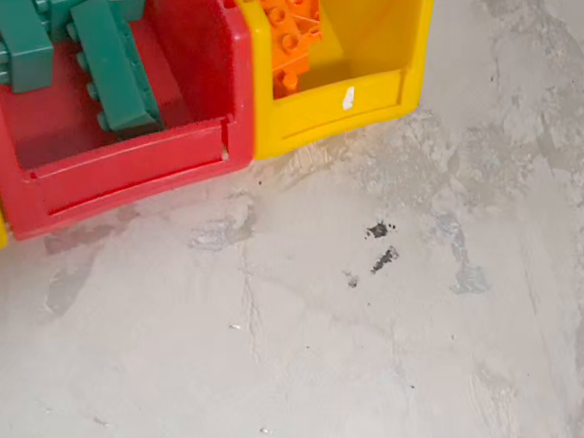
the spot at pixel (x=59, y=419) observed depth (m) ... 0.264
less depth (the spot at pixel (x=379, y=240) vs the spot at pixel (x=104, y=26)) ... spot at pixel (x=104, y=26)
the spot at pixel (x=104, y=15) range from camera (m) ... 0.294
camera range to the spot at pixel (x=177, y=50) (m) ... 0.320
farther from lens, the spot at pixel (x=414, y=101) or the spot at pixel (x=148, y=386) ... spot at pixel (x=414, y=101)
the spot at pixel (x=104, y=15) distance from the spot at pixel (x=379, y=240) (m) ... 0.192
